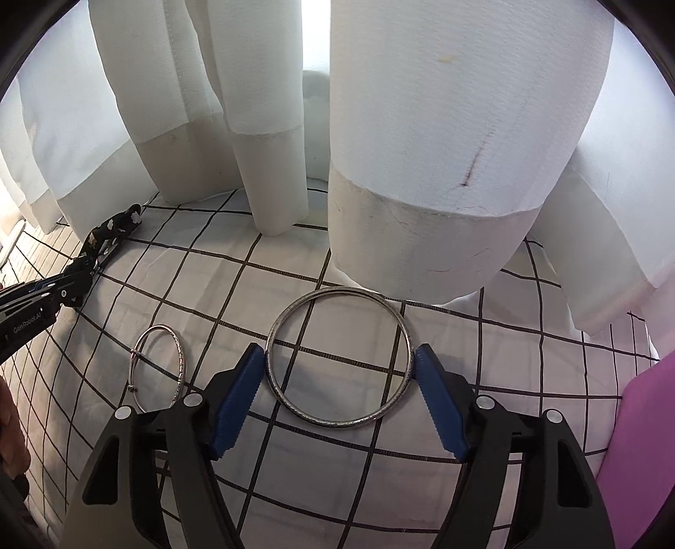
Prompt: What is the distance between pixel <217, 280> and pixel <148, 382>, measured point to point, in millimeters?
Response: 75 mm

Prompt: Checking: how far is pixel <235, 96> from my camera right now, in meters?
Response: 0.087 m

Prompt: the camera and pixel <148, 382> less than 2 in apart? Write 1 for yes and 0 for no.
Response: 0

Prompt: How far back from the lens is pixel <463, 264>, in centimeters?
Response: 9.9 cm

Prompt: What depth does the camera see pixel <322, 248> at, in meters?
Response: 0.154 m

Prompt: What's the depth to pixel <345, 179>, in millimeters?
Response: 83 mm

